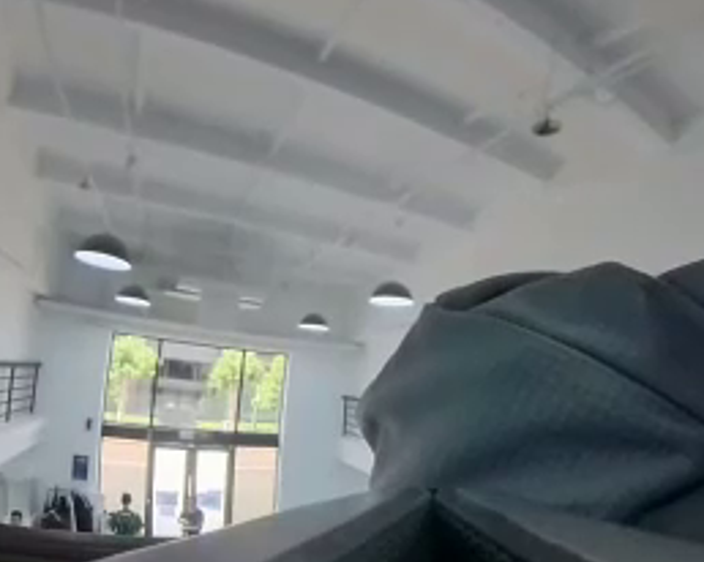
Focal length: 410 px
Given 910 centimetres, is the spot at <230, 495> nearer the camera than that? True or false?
true
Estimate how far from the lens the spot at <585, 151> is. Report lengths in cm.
372.3
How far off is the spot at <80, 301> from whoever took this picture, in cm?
603.3
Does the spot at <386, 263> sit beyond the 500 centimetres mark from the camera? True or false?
true
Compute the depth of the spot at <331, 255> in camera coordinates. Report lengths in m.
6.341
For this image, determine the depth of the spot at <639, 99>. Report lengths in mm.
2657
